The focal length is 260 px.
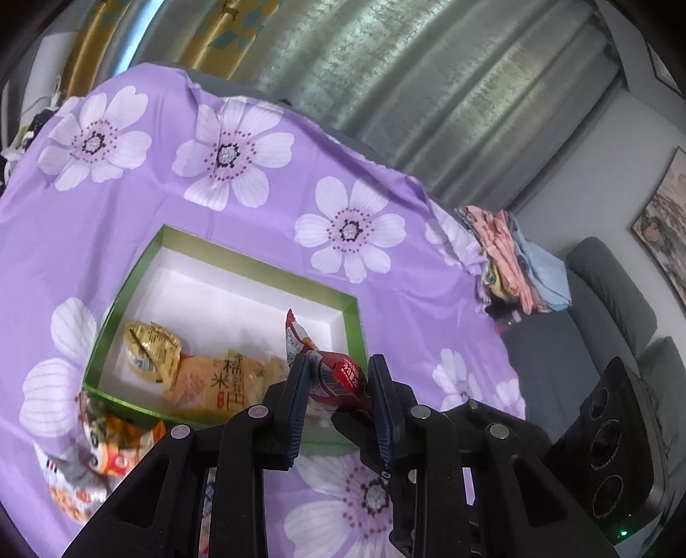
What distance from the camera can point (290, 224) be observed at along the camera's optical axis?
1.674ft

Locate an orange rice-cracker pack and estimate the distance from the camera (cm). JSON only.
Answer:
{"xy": [219, 382], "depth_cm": 21.0}

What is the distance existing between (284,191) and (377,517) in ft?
1.805

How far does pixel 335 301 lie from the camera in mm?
364

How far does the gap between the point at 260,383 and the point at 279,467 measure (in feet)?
0.603

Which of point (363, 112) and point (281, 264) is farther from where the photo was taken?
point (363, 112)

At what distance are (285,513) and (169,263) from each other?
31.6 cm

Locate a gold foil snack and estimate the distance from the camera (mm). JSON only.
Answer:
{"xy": [150, 348], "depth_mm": 181}

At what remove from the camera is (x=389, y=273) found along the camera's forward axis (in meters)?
0.592

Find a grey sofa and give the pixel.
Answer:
[600, 301]

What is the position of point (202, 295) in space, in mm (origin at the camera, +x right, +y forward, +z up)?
(-176, 304, -2)

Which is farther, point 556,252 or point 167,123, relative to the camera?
point 556,252

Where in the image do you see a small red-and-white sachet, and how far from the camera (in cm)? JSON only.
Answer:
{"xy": [296, 335], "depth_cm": 13.8}

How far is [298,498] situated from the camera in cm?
20.8

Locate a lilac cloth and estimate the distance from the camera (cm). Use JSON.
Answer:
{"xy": [257, 241], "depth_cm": 44.5}

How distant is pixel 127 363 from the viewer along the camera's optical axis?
0.638 ft

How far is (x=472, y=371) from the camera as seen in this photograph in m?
0.596

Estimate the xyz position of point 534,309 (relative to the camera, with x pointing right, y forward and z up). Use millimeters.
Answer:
(639, 703, -52)

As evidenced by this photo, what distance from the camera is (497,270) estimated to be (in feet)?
2.242

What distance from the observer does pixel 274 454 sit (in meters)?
0.064

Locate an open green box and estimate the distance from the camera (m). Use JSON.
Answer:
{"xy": [356, 318], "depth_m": 0.346}

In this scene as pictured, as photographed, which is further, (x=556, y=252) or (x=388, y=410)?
(x=556, y=252)

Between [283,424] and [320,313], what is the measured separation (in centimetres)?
30.9
